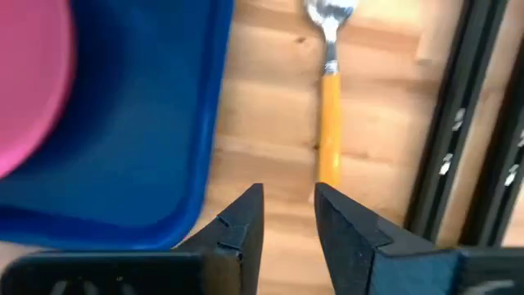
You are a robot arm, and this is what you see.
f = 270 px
1. Please estimate how far the spoon @ (329,98) lies ahead of the gripper tips along its pointing axis. Measure in centimetres.
Close to 12.1 centimetres.
2. Relative to my gripper, is the spoon @ (329,98) on the left or the right?
From what I can see, right.
